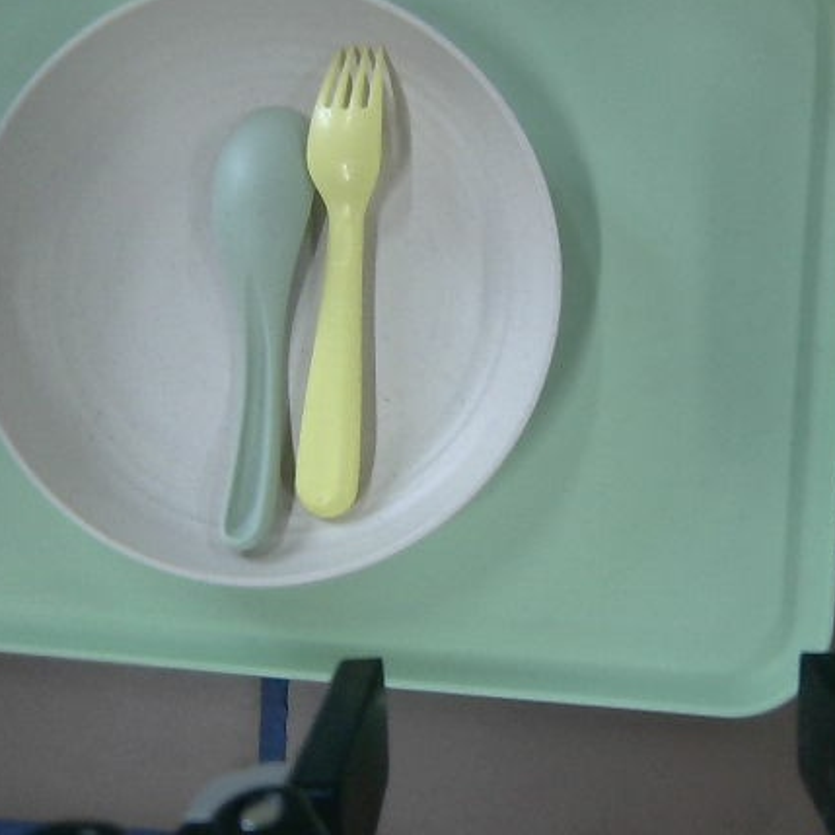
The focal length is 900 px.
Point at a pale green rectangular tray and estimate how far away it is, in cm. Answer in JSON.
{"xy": [645, 561], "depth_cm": 31.5}
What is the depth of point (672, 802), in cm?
31.8
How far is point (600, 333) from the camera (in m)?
0.315
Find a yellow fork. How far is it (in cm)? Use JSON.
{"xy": [347, 123], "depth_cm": 30.0}
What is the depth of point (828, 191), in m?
0.310
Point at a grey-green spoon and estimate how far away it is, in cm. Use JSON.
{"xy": [259, 203], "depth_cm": 30.3}
